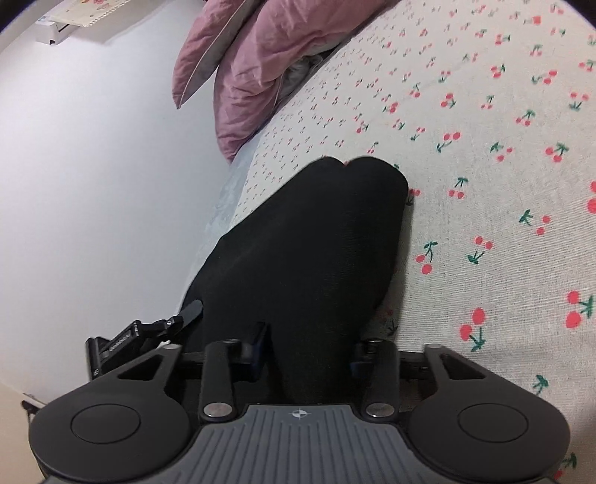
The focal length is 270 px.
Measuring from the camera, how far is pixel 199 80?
617mm

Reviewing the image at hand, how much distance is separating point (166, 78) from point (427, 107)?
65.92 inches

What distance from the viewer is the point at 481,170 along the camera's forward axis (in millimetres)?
120

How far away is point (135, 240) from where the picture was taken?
107.5 centimetres

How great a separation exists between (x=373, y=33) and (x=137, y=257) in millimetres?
1184

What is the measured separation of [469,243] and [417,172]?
68 millimetres

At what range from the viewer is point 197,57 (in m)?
0.528

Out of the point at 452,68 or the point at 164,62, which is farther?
the point at 164,62

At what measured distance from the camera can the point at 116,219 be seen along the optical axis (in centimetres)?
103.4

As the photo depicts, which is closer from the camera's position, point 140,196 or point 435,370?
point 435,370

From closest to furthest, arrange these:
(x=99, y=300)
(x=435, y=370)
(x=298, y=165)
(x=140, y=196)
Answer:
(x=435, y=370), (x=298, y=165), (x=99, y=300), (x=140, y=196)

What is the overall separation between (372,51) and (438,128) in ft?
0.808

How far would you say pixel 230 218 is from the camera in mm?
537

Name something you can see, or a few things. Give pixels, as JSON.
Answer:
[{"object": "folded black pants", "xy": [309, 253]}]

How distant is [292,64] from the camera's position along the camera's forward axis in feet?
1.628

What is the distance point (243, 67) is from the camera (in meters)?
0.518

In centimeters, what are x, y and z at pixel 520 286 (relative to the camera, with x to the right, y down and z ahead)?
(9.0, 1.1, 8.6)

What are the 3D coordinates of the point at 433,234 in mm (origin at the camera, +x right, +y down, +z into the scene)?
(72, -13, 137)
